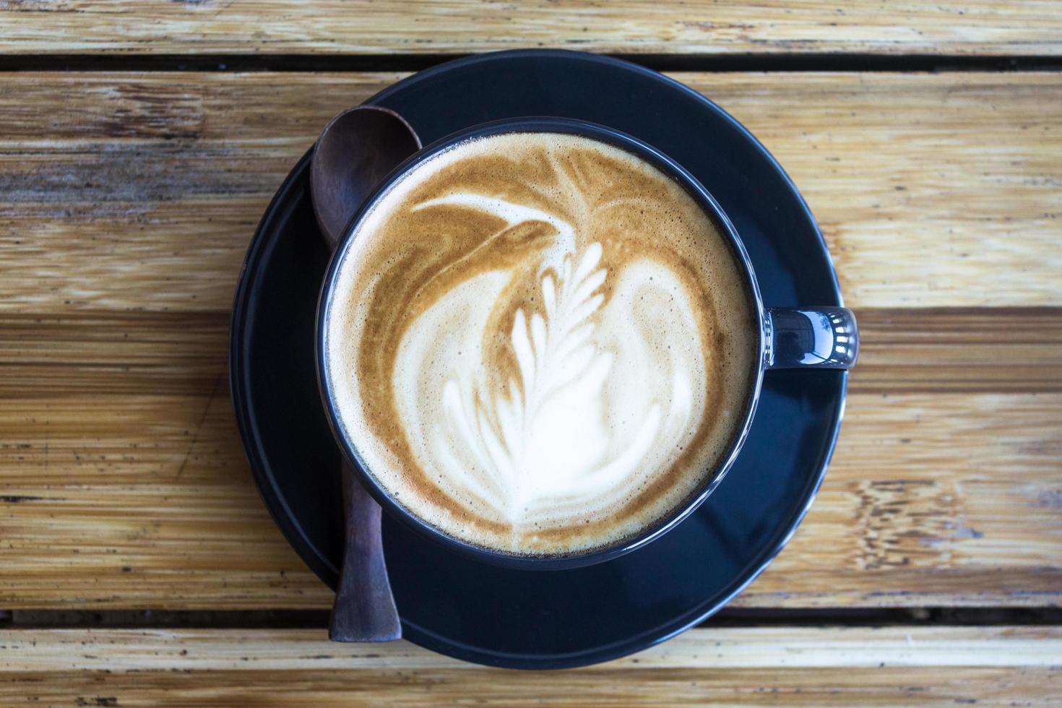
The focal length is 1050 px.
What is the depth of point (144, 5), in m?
0.29
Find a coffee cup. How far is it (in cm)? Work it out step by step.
Pixel: (550, 343)
Opposite edges: (316, 343), (856, 343)
Apparent size = 856 - 316 = 540 px
Actual size: about 12.6 cm
Depth = focal length * actual size / apparent size = 1050 * 12.6 / 540 = 24.5 cm
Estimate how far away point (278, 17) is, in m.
0.29
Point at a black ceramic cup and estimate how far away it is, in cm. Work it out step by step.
Pixel: (774, 343)
Opposite edges: (320, 360), (855, 326)
Apparent size = sqrt((855 - 320)^2 + (360 - 326)^2) = 536 px
Actual size: about 12.2 cm
Depth = focal length * actual size / apparent size = 1050 * 12.2 / 536 = 23.9 cm
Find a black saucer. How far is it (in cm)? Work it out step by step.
Pixel: (612, 586)
Opposite edges: (442, 649), (663, 76)
Apparent size = sqrt((663 - 442)^2 + (649 - 76)^2) = 614 px
Actual size: about 15.7 cm
Depth = focal length * actual size / apparent size = 1050 * 15.7 / 614 = 26.8 cm
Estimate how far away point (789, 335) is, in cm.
24.0
